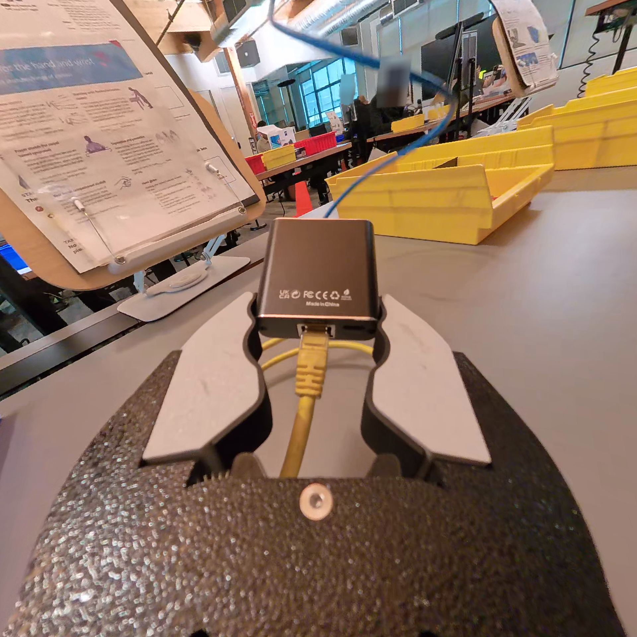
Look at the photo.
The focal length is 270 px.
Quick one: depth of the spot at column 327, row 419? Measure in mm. 202 mm
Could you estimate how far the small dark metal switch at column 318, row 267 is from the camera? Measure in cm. 12 cm
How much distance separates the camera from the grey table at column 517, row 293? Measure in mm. 269 mm
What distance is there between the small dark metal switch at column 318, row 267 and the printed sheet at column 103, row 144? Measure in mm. 430 mm
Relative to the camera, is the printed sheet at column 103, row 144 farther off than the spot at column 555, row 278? Yes
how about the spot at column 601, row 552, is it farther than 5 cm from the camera Yes
